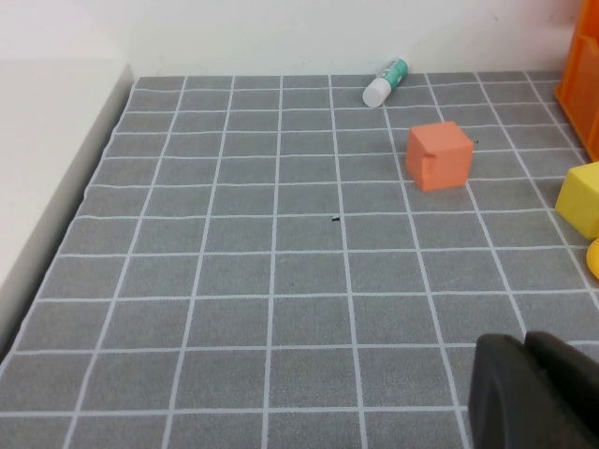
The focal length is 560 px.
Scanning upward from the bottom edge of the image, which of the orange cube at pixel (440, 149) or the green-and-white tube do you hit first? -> the orange cube
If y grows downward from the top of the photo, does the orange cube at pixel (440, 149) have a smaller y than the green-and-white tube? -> no
